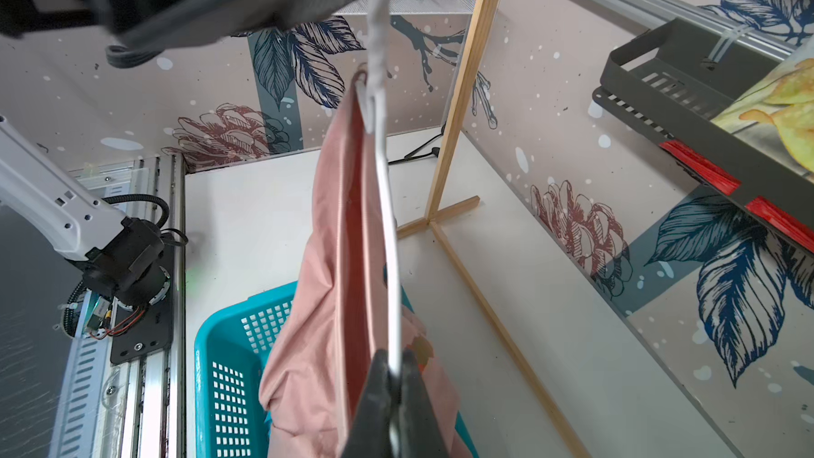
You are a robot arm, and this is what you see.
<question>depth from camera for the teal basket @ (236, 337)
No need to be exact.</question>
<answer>41 centimetres.</answer>
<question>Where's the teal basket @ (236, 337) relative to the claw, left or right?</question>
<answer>Left.</answer>
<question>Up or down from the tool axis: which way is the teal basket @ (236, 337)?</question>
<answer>Down.</answer>
